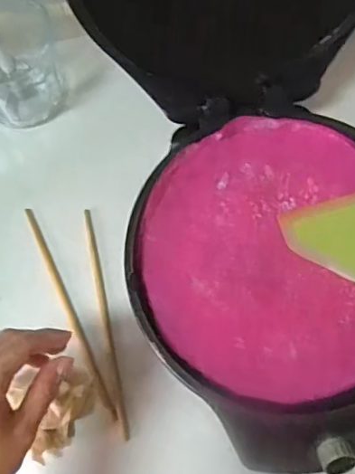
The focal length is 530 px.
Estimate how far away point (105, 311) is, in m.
0.525
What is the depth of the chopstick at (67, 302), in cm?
53.6
